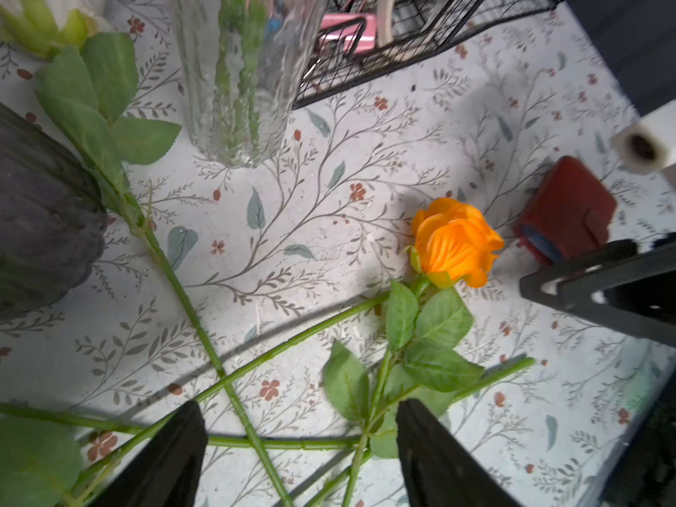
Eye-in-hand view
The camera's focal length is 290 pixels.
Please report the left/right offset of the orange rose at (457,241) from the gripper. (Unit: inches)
It comes to 4.3 inches to the right.
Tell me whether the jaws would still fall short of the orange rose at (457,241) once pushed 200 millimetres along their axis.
no
